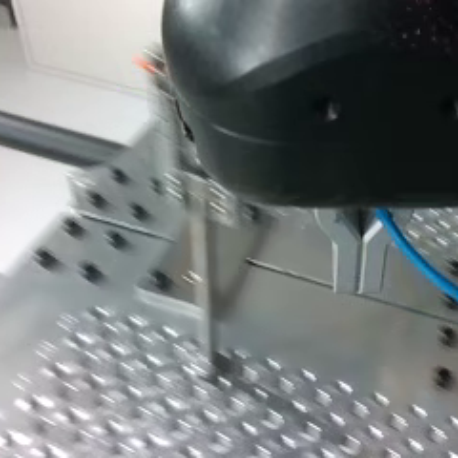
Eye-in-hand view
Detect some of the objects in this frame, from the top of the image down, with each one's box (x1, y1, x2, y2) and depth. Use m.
1. black bolt: [63, 218, 84, 237], 0.368 m
2. black bolt: [34, 248, 57, 269], 0.351 m
3. black bolt: [78, 261, 103, 282], 0.349 m
4. black bolt: [151, 269, 172, 292], 0.339 m
5. black bolt: [439, 326, 458, 347], 0.338 m
6. black bolt: [433, 366, 454, 389], 0.318 m

